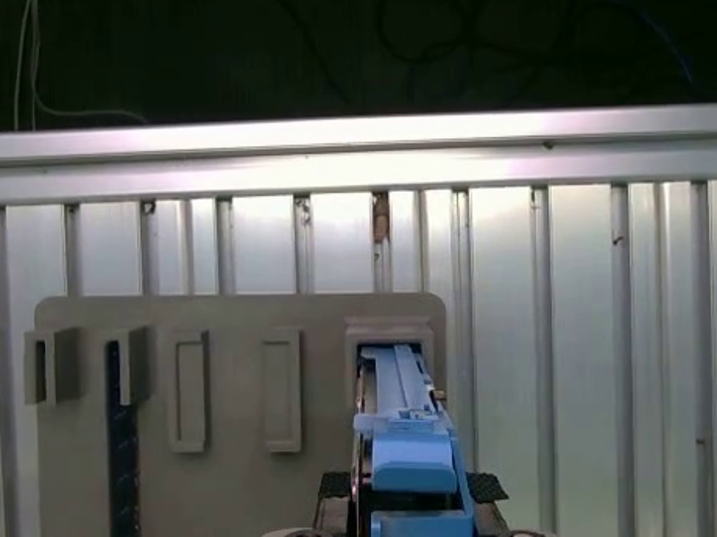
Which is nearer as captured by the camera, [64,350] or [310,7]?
[64,350]

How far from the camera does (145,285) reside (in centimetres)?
31.7

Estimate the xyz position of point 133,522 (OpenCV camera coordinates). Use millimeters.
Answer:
(-111, 125, 304)

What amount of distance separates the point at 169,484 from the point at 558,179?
24.8 cm

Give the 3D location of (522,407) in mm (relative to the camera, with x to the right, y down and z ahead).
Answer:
(83, 70, 311)

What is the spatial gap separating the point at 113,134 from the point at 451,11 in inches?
37.28

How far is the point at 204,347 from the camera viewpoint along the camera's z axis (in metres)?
0.303

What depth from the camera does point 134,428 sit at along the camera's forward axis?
12.11 inches

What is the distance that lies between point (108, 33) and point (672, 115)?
111.8cm

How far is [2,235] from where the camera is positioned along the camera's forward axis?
1.055 feet

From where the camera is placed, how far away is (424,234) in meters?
0.312

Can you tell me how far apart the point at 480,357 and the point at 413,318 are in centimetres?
4.2

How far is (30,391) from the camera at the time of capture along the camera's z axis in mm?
290

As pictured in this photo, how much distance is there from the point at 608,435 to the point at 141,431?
0.235m

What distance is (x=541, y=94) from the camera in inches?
44.00

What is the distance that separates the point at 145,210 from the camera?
32.1 centimetres

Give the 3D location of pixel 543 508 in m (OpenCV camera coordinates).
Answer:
(0.094, 0.122, 0.311)

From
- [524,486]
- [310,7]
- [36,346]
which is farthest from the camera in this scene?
[310,7]

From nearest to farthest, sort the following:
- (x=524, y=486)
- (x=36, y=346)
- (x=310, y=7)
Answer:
(x=36, y=346), (x=524, y=486), (x=310, y=7)

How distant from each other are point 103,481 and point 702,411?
304mm

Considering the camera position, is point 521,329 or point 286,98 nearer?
point 521,329

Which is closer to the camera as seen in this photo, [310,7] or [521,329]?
[521,329]

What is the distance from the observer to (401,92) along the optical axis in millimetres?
1129
